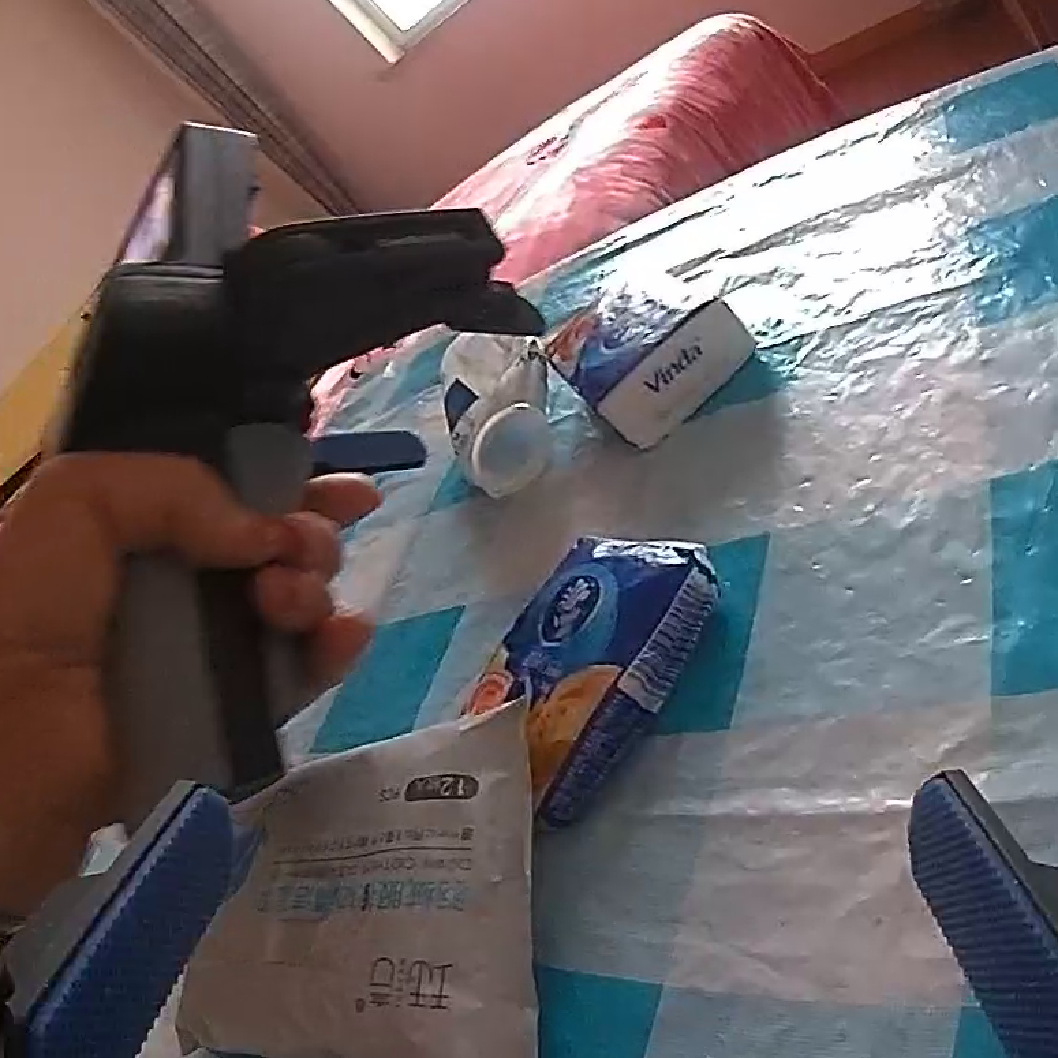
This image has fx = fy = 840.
(1) Sorting objects by depth in ascending order, with depth measured from the camera, which comes first, the grey-white pouch at (396,946) or the Vinda tissue pack at (662,373)?
Solution: the grey-white pouch
(2) If they were exactly equal in size, which would fill more of the frame: the Vinda tissue pack at (662,373) or the grey-white pouch at (396,946)?
Solution: the grey-white pouch
(3) If this scene were split into depth-ordered layers for compositing, would the layer for the blue snack packet at (615,660) sit above the layer for the bottle at (498,421)?
Solution: yes
(4) Does nudging the grey-white pouch at (396,946) on its left side, as the camera sees it, move it closer or farther, relative to the Vinda tissue pack at (662,373)?
Solution: closer
(5) Moving straight at a fixed speed, which of the bottle at (498,421) or the blue snack packet at (615,660) would take the camera more seconds to touch?
Solution: the bottle
(6) If a divider were set up midway between the grey-white pouch at (396,946) and the Vinda tissue pack at (662,373), which compartment would the grey-white pouch at (396,946) end up in, from the camera's view: right or left?
Solution: left
